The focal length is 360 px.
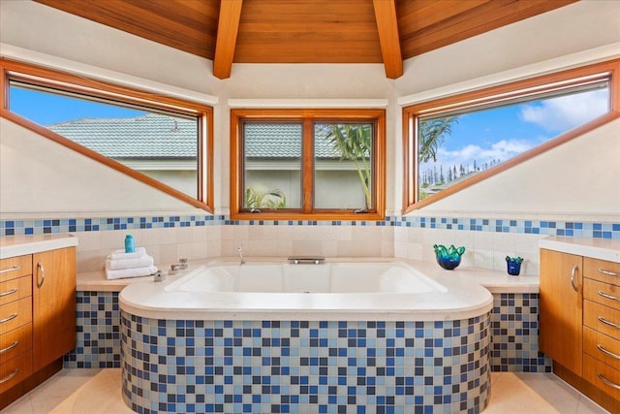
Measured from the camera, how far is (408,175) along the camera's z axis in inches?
128

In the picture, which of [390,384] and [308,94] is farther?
[308,94]

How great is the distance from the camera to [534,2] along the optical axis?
249cm

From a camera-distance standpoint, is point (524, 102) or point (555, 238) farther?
point (524, 102)

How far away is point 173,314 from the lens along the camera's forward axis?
5.61ft

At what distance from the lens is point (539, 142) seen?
2.61 meters

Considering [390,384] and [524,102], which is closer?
[390,384]

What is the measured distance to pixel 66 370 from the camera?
7.29ft

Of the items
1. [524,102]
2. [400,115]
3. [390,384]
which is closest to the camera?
[390,384]

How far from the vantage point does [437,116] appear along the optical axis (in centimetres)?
317

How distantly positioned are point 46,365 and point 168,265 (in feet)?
3.40

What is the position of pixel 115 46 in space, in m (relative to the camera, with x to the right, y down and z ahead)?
(-1.46, -1.21, 2.73)

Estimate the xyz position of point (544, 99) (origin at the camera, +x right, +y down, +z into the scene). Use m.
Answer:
(1.69, -0.77, 2.61)

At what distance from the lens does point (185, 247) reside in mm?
3098

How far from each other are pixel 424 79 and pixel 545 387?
7.80ft

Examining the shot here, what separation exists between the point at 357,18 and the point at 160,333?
9.02 ft

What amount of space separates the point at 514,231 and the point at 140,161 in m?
2.96

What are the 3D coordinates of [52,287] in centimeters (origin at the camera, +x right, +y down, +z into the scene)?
(-146, 46, 206)

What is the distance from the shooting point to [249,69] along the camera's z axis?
323 cm

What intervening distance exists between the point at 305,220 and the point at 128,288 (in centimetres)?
160

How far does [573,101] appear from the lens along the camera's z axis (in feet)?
8.10

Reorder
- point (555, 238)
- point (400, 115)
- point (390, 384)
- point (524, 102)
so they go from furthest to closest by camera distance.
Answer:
point (400, 115), point (524, 102), point (555, 238), point (390, 384)

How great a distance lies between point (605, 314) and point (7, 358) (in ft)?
9.65
